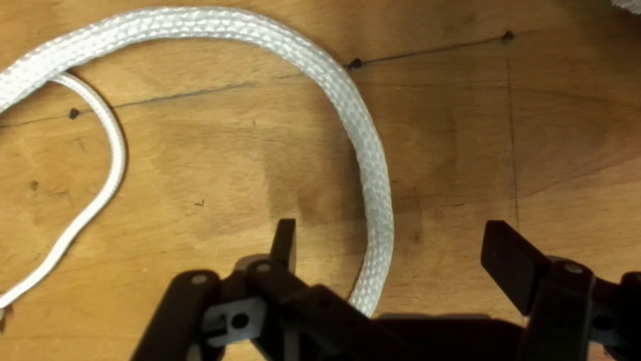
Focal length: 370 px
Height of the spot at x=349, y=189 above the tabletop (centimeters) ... 0.0
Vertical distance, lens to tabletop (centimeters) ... 18.2
